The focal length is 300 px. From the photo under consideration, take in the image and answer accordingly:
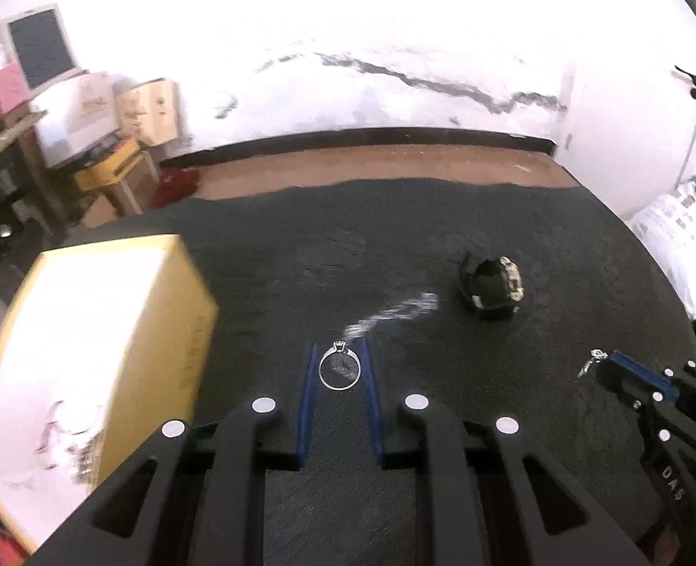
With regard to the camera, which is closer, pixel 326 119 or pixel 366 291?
pixel 366 291

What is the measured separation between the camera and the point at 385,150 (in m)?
1.462

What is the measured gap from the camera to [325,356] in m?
0.265

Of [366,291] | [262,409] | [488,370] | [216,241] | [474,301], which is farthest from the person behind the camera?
[216,241]

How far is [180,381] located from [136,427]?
0.069 meters

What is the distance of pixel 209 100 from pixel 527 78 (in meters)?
1.765

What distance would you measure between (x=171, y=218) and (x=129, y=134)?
108.1cm

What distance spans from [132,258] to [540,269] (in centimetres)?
45.9

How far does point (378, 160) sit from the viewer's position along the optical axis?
1391mm

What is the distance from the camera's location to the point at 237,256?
352 millimetres

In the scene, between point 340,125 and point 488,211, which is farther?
point 340,125

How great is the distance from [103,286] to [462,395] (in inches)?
13.70

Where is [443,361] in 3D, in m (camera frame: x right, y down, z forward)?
(0.089, 0.073, 0.258)

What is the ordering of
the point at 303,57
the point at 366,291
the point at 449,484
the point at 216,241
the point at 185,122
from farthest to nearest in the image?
the point at 185,122 > the point at 303,57 > the point at 216,241 > the point at 366,291 > the point at 449,484

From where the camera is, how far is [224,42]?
95.8cm

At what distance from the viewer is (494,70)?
45.32 inches

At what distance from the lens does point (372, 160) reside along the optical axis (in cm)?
139.3

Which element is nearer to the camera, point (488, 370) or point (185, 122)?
point (488, 370)

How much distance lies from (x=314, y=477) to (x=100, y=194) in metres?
1.320

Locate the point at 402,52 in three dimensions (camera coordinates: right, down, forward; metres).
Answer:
(0.283, -1.121, 1.103)

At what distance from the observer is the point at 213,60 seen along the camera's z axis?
3.351 feet

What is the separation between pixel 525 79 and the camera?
45.59 inches

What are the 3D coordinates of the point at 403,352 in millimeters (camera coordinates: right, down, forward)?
(52, 64, 267)
